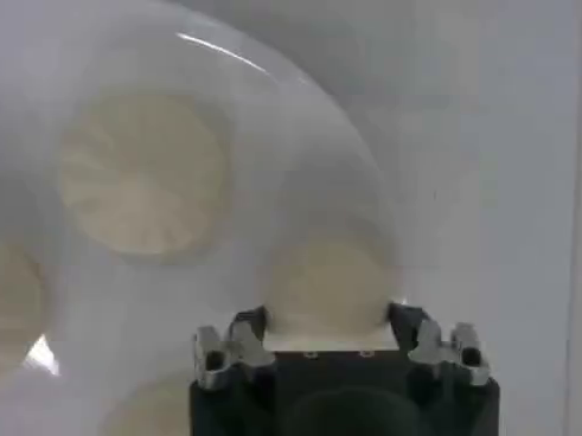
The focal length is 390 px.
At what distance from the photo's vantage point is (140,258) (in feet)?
0.67

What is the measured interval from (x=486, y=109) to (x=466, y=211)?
0.07m

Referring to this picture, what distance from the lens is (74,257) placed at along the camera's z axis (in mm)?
197

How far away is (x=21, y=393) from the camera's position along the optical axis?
19.0 cm

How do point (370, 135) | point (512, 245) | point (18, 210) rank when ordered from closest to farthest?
point (18, 210) < point (370, 135) < point (512, 245)

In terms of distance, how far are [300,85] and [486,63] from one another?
0.487 ft

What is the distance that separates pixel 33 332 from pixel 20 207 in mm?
58

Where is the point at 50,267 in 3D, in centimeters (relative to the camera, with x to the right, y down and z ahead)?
(-11.5, 2.4, 19.4)

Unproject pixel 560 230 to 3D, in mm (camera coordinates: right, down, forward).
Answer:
(212, 10, 295)

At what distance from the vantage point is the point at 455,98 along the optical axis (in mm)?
260

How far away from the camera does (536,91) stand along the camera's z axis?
0.920 feet

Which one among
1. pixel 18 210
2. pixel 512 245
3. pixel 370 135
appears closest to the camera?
pixel 18 210

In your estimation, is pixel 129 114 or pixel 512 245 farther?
pixel 512 245

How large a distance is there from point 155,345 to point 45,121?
0.12m

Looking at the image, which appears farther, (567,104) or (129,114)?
(567,104)

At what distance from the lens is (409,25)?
9.70 inches

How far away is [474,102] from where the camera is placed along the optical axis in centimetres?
26.5

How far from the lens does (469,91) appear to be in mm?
263

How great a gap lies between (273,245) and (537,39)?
24.8 cm

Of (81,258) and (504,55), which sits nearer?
(81,258)

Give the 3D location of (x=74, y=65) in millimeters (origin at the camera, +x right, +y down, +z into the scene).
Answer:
(-98, -69, 184)

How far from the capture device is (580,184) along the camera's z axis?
29.5 cm

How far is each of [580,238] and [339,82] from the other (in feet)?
0.75
